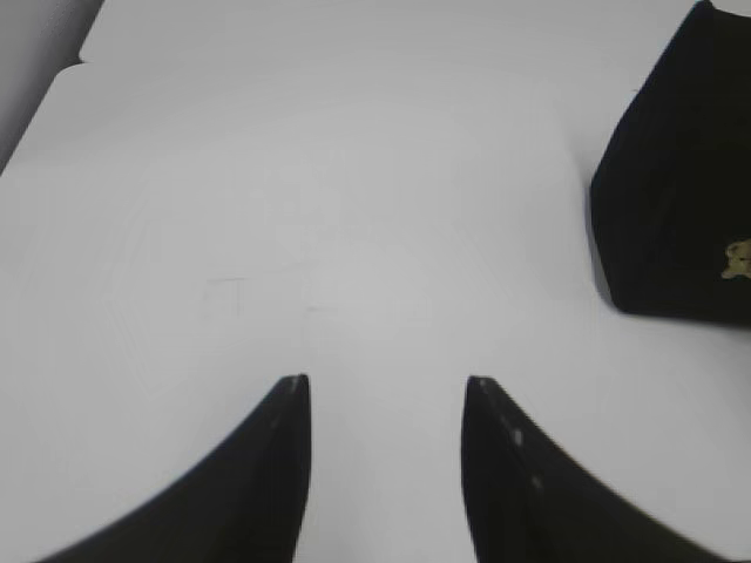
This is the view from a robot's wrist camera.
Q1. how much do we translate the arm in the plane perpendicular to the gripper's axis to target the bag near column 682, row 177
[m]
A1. 0.149 meters right / 0.012 meters up

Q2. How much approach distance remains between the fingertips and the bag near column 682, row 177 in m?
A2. approx. 0.188 meters

